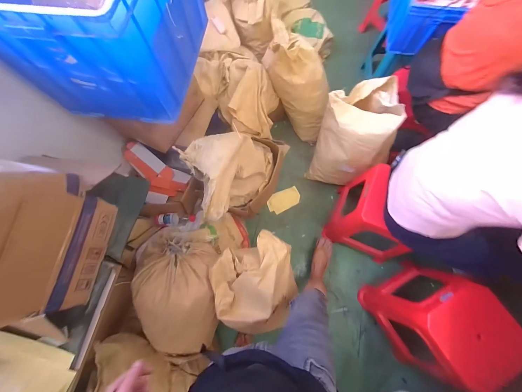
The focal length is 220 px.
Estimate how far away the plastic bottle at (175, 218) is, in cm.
112.5
